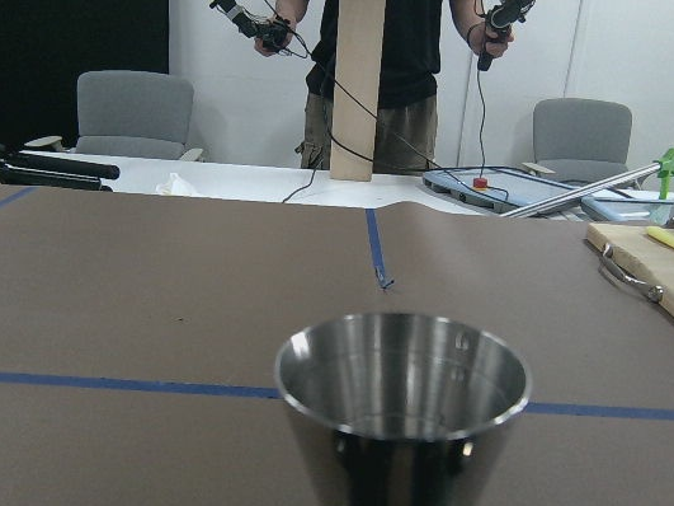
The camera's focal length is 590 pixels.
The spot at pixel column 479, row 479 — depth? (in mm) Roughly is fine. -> roughly 185mm
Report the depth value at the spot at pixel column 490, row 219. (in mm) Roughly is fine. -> roughly 701mm
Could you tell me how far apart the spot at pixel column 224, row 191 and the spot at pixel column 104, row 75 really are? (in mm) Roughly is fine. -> roughly 1341mm
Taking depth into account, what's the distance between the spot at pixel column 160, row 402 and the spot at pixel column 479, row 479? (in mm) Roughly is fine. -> roughly 195mm
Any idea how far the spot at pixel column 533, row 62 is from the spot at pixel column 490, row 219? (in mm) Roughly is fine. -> roughly 2030mm
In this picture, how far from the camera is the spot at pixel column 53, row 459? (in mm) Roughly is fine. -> roughly 275mm
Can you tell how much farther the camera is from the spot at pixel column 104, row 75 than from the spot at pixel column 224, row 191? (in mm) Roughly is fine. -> roughly 1047mm
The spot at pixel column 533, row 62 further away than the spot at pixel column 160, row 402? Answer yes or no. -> yes
